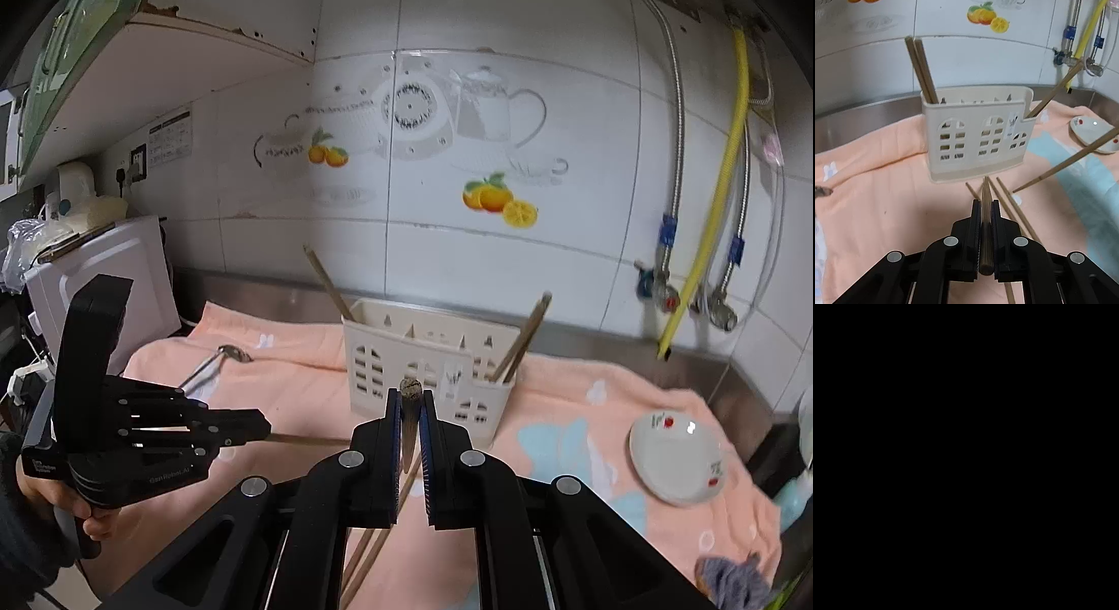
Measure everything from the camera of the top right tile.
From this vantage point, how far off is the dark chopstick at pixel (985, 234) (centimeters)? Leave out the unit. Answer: 9.0
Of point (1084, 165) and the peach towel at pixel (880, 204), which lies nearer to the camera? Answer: peach towel at pixel (880, 204)
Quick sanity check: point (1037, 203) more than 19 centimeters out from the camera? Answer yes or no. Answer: Yes.
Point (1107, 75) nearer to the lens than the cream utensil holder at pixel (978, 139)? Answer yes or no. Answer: No.
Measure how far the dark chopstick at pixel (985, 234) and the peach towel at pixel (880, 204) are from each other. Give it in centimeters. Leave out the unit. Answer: 22.9
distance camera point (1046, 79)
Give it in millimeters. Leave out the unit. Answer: 458
